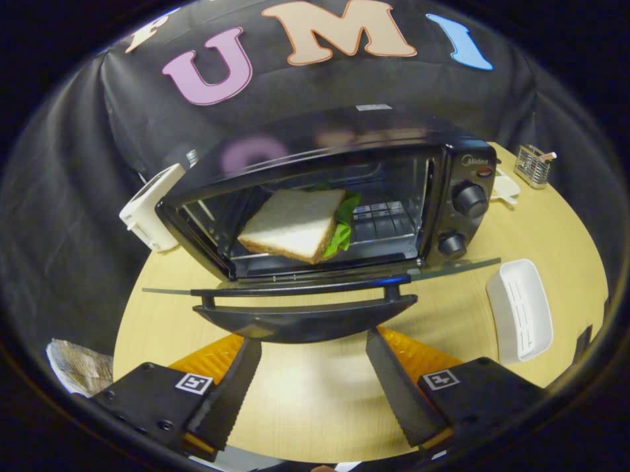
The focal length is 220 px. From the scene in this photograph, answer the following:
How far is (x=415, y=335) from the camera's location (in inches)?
8.46

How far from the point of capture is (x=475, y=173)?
5.67 inches

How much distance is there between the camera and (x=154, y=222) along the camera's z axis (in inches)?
15.45

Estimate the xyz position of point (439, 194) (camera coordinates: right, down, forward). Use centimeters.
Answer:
(11.2, -4.4, 16.9)

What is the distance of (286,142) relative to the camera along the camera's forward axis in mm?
202

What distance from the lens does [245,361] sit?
3.87 inches

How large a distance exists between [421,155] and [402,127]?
6.1 centimetres

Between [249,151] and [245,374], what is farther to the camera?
[249,151]

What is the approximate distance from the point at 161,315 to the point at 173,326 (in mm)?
52

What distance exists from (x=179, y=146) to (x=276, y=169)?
0.68 meters

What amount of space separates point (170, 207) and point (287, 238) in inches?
5.12

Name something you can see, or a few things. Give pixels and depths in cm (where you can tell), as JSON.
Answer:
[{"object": "round wooden table", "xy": [312, 394], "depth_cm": 18.2}, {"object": "white tray", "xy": [520, 318]}, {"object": "sandwich", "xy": [293, 224], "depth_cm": 23.3}, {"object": "toaster oven", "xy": [345, 196], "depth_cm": 25.4}, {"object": "handle", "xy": [303, 323]}]

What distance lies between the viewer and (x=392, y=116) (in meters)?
0.22

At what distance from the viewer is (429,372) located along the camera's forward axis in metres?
0.07

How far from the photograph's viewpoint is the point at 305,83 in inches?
17.60

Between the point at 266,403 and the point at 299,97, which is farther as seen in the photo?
the point at 299,97

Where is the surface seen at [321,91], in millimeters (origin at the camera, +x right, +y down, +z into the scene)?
(16, -457, 469)

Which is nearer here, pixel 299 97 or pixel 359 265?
pixel 359 265
